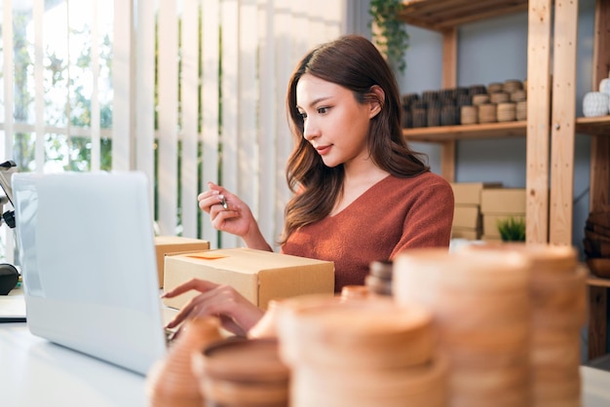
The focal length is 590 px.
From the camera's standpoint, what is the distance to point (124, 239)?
704 mm

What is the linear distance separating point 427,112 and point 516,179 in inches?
20.6

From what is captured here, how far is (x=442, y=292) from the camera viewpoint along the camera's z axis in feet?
1.29

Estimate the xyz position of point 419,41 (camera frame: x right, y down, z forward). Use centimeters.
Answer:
(61, -87, 317)

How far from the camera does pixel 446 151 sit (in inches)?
118

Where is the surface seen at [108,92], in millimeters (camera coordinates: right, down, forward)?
(-754, -428, 2268)

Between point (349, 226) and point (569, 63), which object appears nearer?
point (349, 226)

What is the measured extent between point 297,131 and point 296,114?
49 mm

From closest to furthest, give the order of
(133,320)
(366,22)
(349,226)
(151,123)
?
(133,320) < (349,226) < (151,123) < (366,22)

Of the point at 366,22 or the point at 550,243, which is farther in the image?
the point at 366,22

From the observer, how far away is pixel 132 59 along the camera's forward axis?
2.30 meters

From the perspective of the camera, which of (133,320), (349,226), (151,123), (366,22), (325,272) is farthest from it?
(366,22)

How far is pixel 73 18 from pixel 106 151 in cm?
50

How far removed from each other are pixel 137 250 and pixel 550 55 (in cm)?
211

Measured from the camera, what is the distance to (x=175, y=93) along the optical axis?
2447 millimetres

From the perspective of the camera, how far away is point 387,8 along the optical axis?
2.89m

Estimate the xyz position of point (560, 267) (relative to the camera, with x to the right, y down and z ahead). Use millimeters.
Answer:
(203, 51, 470)

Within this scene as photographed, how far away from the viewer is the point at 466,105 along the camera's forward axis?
2572 mm

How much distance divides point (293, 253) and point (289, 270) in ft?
1.62

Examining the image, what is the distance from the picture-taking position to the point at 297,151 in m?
1.68

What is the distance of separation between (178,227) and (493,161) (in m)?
1.50

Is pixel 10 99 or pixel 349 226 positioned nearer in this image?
pixel 349 226

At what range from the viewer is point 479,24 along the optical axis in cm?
289
